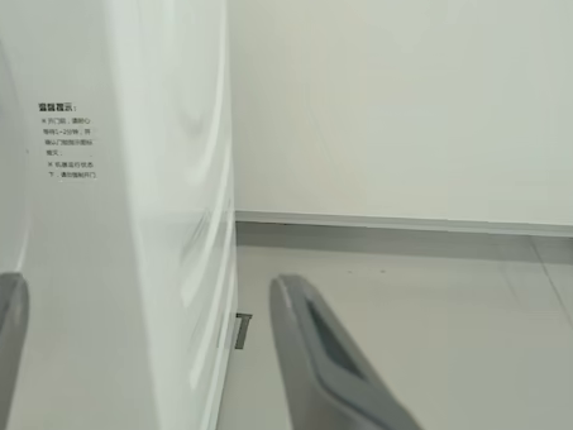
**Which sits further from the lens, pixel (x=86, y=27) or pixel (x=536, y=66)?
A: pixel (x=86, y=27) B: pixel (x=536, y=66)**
B

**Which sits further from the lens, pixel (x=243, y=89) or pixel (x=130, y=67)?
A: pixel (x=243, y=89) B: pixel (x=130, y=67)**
A

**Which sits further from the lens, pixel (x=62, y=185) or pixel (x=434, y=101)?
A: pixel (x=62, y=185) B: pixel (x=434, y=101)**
B

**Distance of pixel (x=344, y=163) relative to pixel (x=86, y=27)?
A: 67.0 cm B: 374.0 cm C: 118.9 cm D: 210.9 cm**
A

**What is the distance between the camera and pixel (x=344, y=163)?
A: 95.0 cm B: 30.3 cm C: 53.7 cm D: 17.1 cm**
A

